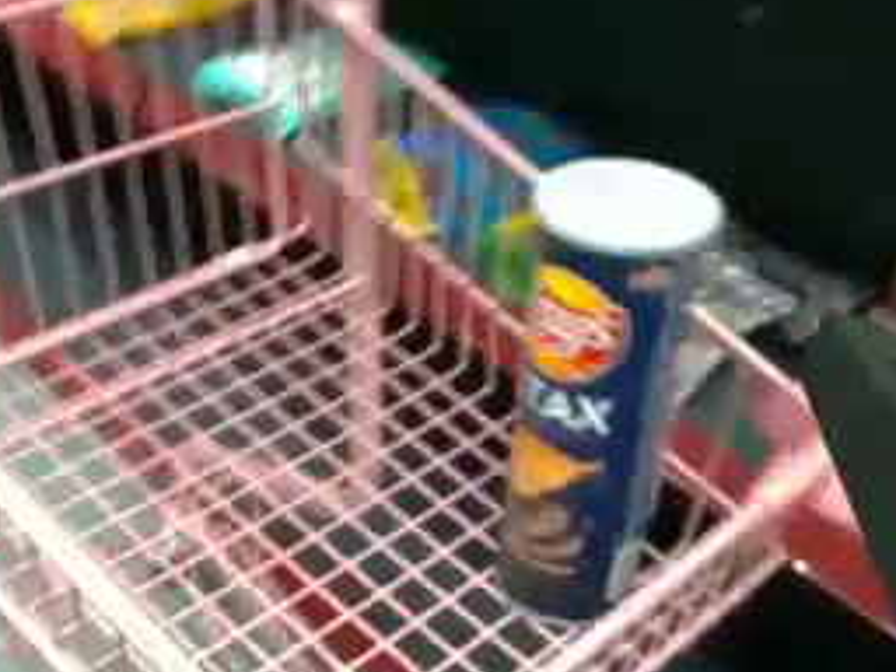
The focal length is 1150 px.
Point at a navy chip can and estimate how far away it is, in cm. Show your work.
Position in the image: (624, 215)
Edge pixels: (520, 382), (673, 396)
Size in the image = sqrt((673 - 520)^2 + (396 - 382)^2) = 154 px
True size ≈ 6.0 cm
Distance = focal length * true size / size in the image = 1150 * 6.0 / 154 = 44.8 cm
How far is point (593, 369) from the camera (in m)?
0.450
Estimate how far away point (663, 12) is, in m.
0.973
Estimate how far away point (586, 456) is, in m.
0.474
